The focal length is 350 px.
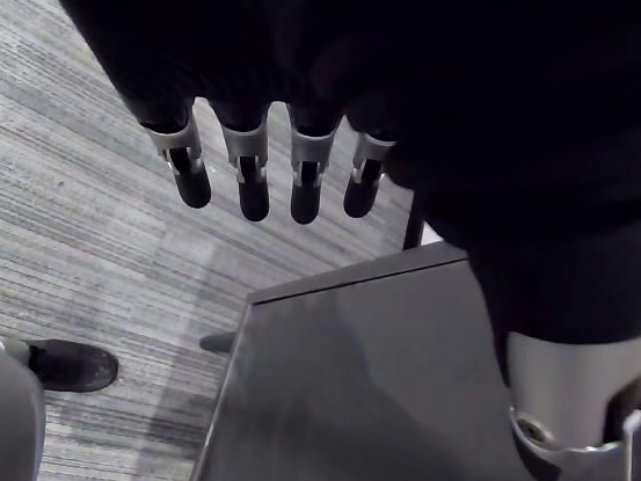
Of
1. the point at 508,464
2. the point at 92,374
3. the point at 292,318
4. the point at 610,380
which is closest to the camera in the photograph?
the point at 610,380

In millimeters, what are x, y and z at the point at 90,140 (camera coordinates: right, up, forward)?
(-362, 156, 567)

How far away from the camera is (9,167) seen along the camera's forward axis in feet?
1.670

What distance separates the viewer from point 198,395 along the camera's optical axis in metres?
0.572

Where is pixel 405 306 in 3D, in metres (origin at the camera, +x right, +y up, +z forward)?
(0.053, -0.041, 0.215)

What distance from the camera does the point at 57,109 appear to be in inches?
21.74

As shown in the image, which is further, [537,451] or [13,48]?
[13,48]

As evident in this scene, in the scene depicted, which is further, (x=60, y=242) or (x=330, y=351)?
(x=60, y=242)

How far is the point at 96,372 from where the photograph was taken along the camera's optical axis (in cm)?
47.6

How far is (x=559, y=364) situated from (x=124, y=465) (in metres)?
0.631

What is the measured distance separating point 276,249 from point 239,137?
56.4cm

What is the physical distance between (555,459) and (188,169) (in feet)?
0.485

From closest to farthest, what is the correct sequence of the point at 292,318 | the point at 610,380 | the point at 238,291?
the point at 610,380
the point at 292,318
the point at 238,291

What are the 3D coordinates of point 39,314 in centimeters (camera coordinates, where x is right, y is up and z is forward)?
(-39.6, -10.5, 49.0)

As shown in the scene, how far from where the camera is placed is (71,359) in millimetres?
460

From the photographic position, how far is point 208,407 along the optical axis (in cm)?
57.6

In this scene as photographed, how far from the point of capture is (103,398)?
19.85 inches

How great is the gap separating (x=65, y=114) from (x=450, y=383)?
655 millimetres

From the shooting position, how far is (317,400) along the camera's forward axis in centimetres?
24.8

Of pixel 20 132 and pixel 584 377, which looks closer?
pixel 584 377

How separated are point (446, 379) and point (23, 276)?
0.576 metres

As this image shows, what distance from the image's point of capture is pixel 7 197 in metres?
0.500

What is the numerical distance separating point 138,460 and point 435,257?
0.559 meters
